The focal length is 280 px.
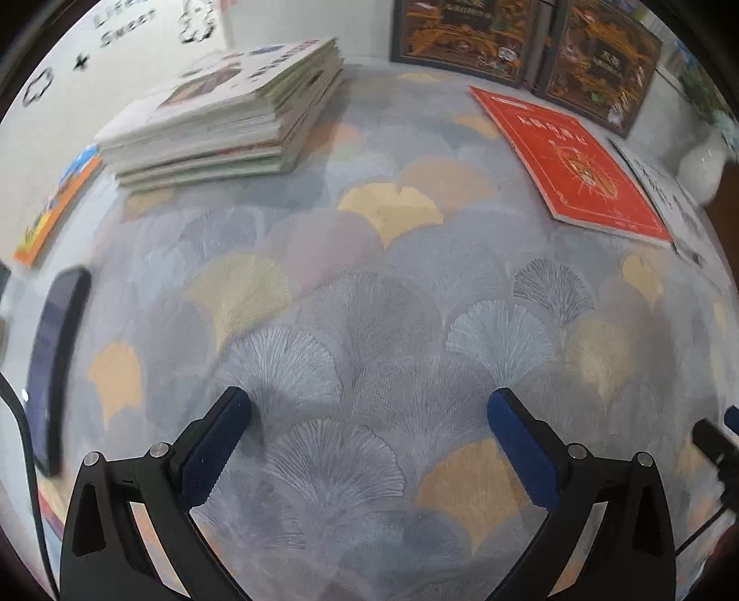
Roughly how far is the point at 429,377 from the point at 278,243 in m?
0.099

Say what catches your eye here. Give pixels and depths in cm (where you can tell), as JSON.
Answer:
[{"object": "red book", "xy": [577, 162], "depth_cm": 17.8}, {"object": "dark phone", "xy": [55, 370]}, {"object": "orange book", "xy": [55, 203]}]

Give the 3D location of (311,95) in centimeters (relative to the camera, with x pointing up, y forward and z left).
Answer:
(16.3, 17.0, 4.3)

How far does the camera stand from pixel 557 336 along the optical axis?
0.386 feet

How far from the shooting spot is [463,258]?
13.6 cm

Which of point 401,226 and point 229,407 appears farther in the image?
point 401,226

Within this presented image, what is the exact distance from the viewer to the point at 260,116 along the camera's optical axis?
12.7 centimetres

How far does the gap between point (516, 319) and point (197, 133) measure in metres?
0.213

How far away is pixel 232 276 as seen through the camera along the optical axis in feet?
0.437

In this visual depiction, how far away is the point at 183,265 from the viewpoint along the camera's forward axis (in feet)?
0.450

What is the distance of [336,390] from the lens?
0.363ft

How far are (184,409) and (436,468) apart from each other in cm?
11.2

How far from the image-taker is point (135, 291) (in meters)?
0.131

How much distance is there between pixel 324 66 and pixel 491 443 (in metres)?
0.304

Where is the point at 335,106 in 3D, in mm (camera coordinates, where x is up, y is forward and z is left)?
(186, 213, 29)

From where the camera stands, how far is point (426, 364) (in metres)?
0.115

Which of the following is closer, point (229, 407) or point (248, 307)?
point (229, 407)

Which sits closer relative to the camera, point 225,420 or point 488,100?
point 225,420
